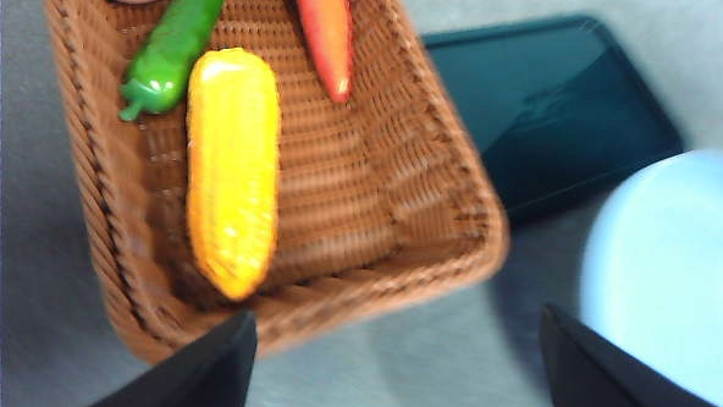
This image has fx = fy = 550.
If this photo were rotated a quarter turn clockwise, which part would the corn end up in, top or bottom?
top
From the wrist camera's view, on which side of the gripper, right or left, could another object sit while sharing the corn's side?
left
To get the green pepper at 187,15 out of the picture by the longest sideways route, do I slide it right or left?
right
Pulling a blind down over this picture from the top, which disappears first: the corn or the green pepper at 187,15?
the green pepper
